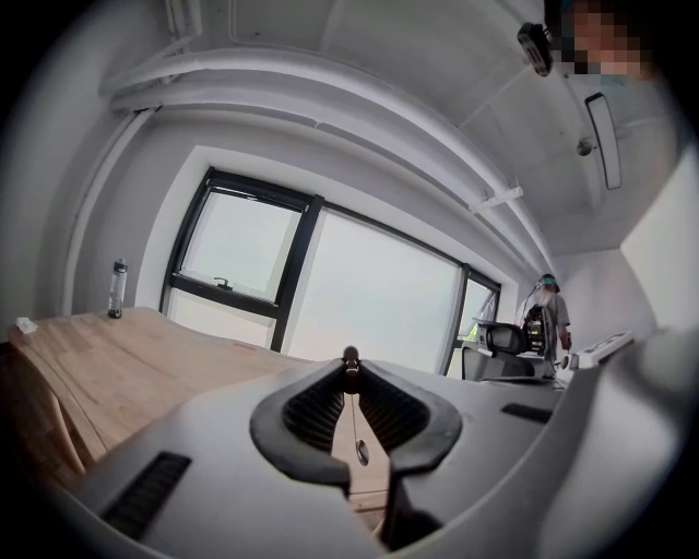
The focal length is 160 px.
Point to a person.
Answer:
(556, 318)

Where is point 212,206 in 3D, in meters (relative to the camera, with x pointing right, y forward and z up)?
(-1.057, 1.000, 0.560)

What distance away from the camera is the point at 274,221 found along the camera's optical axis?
1.149 metres

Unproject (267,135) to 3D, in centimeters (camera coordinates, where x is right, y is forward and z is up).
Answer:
(-54.3, 81.9, 95.0)

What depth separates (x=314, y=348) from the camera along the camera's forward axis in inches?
47.42

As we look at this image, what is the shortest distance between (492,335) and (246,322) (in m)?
1.500

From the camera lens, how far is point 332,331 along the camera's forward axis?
1.253 m

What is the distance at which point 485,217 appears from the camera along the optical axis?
110.6 cm

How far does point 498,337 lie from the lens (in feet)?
1.946

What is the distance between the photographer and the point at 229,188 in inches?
39.46

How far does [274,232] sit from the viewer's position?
1.152m

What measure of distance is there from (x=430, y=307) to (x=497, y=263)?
0.932 metres

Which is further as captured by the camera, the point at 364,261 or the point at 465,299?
the point at 465,299

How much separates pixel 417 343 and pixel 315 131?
191.8 cm

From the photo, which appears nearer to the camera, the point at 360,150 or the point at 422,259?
the point at 360,150

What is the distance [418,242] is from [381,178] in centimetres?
69.4

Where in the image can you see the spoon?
[360, 450]

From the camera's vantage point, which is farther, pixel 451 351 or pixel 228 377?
pixel 451 351

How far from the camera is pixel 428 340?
60.09 inches
